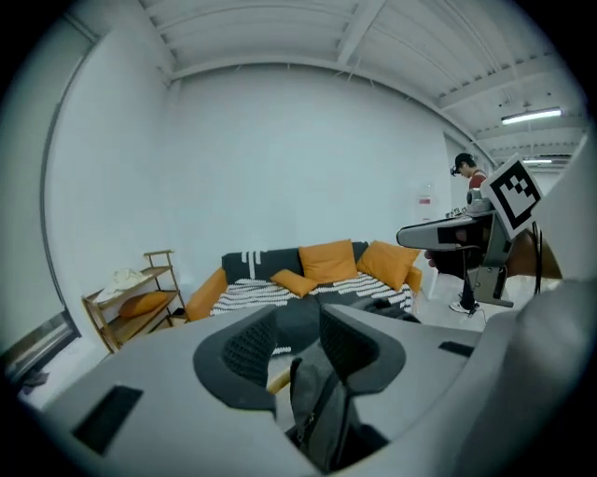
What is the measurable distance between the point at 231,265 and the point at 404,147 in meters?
2.837

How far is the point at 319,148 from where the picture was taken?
1.480m

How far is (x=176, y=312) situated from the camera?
1.271m

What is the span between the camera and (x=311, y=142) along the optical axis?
145.6cm

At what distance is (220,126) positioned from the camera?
4.122ft

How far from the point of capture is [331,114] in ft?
4.747

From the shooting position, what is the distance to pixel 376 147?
5.182 ft

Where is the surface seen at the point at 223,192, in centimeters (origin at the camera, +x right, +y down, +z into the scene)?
(-82.0, -47.8, 137.5)

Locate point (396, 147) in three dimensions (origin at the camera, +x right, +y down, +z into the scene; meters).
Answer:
(1.412, -1.303, 1.622)

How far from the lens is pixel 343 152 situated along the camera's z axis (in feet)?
5.008

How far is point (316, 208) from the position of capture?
1.540 meters

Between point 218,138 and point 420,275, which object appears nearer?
point 420,275

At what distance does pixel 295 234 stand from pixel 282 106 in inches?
61.66

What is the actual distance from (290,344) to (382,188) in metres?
1.943

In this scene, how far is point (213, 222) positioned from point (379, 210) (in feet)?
6.489

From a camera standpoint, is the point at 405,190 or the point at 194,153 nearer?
the point at 194,153

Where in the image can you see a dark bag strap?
[321, 410]

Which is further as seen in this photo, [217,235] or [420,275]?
[217,235]
